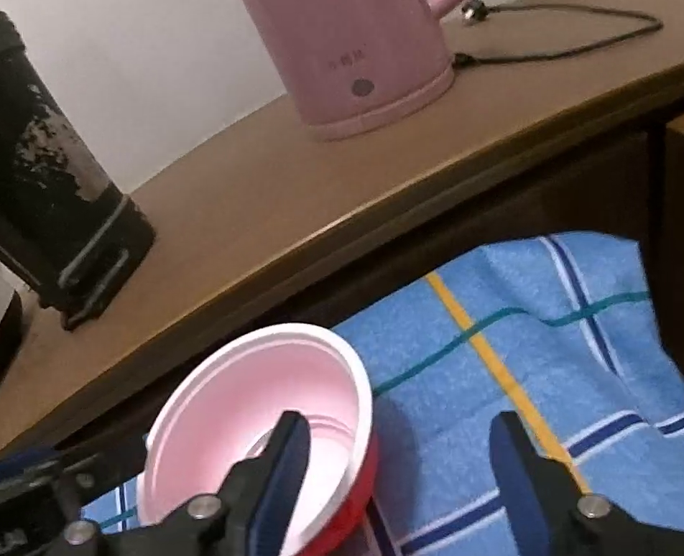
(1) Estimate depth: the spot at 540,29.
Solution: Maybe 37.4 cm.
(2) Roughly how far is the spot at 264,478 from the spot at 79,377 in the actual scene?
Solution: Around 26.2 cm.
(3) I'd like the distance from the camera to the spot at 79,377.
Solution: Around 27.7 cm.
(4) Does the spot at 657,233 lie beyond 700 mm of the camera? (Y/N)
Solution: N
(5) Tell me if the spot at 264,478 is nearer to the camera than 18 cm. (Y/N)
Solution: Y
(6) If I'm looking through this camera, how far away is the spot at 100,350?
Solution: Maybe 28.5 cm.
